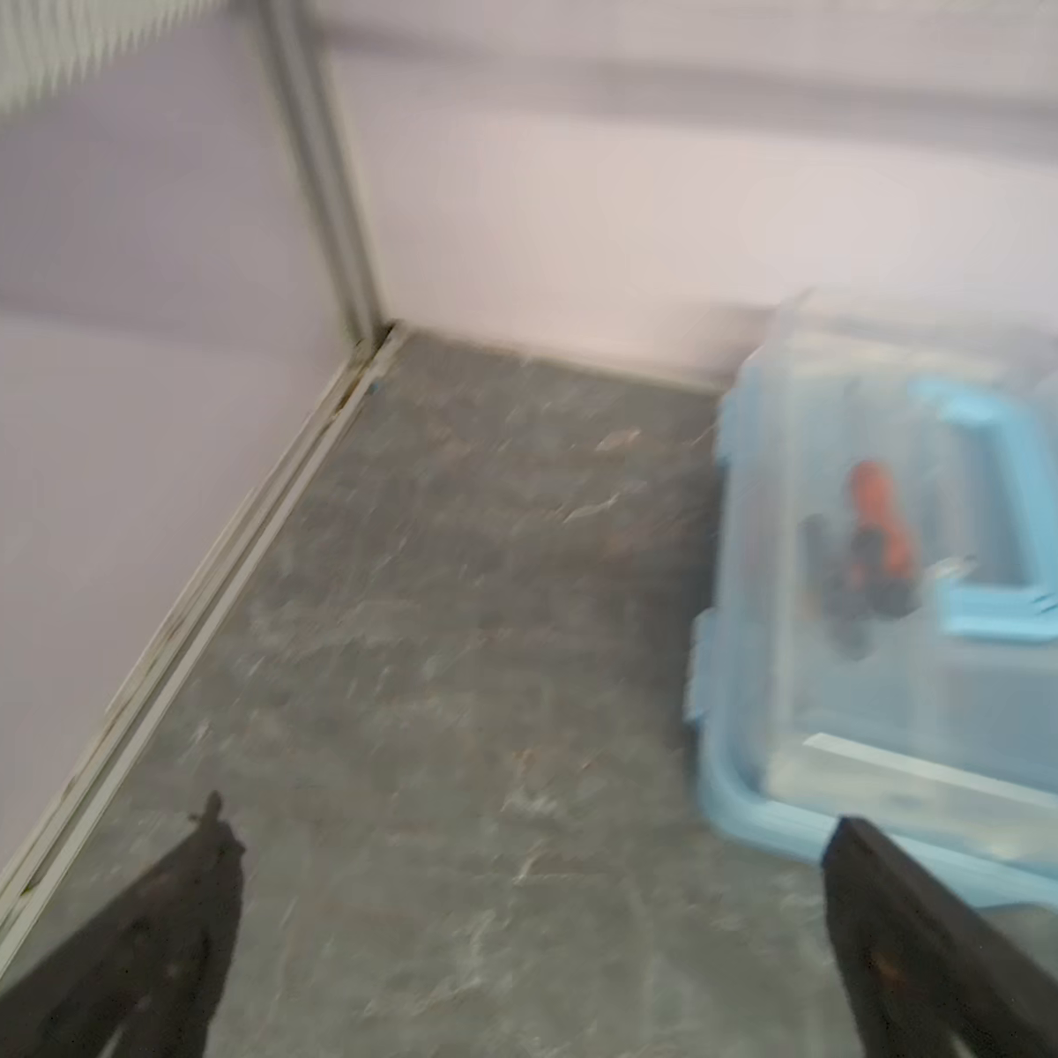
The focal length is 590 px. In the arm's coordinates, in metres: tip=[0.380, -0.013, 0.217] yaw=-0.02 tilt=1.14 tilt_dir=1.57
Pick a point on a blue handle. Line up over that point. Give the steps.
Blue handle: at (1032, 611)
Spot straight below the gripper: (532, 961)
Gap right in the image ≈ 0.236 m
Gap up in the image ≈ 0.121 m
Image right, in the arm's axes = (cos(yaw), sin(yaw)) = (cos(-0.02), sin(-0.02)) = (1.000, -0.020)
Image up, in the arm's axes = (-sin(yaw), cos(yaw)) = (0.020, 1.000)
Move = gap right · image right + gap up · image up = 0.236 · (1.000, -0.020) + 0.121 · (0.020, 1.000) = (0.238, 0.116) m
Goal = tip + move = (0.380, -0.013) + (0.238, 0.116) = (0.618, 0.103) m
Length of the move = √(0.238² + 0.116²) = 0.265 m
Lined up already (within 0.02 m)? 0.265 ≥ 0.02, so no
